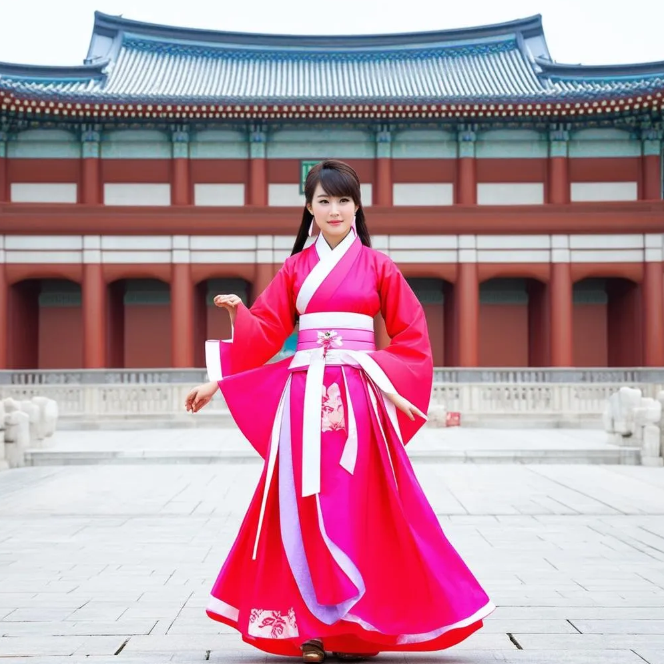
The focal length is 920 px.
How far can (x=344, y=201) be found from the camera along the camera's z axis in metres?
3.60

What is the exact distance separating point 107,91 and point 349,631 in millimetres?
21022

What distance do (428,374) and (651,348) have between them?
18.4 metres

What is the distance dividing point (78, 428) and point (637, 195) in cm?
1348

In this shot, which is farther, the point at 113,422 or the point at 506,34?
the point at 506,34

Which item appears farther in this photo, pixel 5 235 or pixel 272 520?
pixel 5 235

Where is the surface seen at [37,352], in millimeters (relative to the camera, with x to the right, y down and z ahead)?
(-7209, 490, 22565)

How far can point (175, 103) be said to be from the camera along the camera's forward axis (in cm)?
1993

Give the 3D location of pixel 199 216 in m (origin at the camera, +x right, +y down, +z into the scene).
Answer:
(-3.02, -2.63, 20.95)

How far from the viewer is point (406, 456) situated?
11.4 ft

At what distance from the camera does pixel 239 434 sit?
49.6 ft

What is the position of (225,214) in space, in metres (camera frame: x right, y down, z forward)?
(-2.41, -2.67, 20.91)

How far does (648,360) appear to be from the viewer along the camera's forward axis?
20.7 m

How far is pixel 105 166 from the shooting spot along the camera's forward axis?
841 inches

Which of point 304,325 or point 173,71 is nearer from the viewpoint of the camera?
point 304,325

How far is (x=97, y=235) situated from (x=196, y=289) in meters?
2.85

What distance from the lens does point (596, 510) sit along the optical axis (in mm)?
7256

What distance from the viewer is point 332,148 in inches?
852

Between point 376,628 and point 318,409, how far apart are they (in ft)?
2.61

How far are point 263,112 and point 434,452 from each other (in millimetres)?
11382

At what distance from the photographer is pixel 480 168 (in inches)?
847

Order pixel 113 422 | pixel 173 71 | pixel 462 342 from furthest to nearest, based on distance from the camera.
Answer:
pixel 173 71
pixel 462 342
pixel 113 422

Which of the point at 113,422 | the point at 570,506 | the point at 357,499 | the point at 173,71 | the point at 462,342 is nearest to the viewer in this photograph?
the point at 357,499
